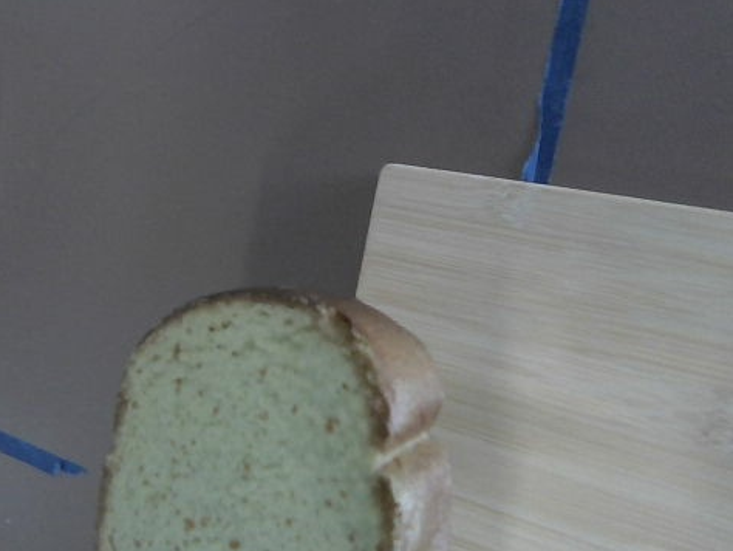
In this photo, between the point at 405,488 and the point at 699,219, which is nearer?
the point at 405,488

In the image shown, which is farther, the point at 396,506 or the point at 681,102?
the point at 681,102

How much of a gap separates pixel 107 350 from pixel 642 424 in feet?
0.780

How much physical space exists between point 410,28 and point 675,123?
107 millimetres

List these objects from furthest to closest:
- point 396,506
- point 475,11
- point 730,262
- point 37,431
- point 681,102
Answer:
point 37,431
point 475,11
point 681,102
point 730,262
point 396,506

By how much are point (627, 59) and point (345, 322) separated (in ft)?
0.567

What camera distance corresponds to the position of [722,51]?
249 mm

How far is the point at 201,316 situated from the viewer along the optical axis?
160mm

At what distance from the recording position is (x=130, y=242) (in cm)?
33.8

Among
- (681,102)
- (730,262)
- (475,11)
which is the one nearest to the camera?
(730,262)

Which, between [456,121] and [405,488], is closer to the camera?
[405,488]

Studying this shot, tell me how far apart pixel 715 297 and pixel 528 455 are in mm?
78

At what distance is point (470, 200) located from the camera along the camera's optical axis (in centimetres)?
26.3

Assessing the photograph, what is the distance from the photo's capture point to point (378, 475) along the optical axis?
0.464ft

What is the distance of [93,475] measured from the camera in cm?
34.2

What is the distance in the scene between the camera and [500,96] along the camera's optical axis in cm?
27.5

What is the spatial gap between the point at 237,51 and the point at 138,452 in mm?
213

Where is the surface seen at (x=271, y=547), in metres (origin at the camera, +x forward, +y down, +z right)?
(0.147, 0.055, -0.019)

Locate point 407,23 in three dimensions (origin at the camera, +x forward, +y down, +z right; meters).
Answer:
(0.290, -0.103, 0.017)

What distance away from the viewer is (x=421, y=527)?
0.470 ft

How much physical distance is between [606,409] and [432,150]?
116 mm

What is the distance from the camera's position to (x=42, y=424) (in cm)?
35.4

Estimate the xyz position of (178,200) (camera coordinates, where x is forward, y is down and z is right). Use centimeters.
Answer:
(32.9, -3.5, -8.8)
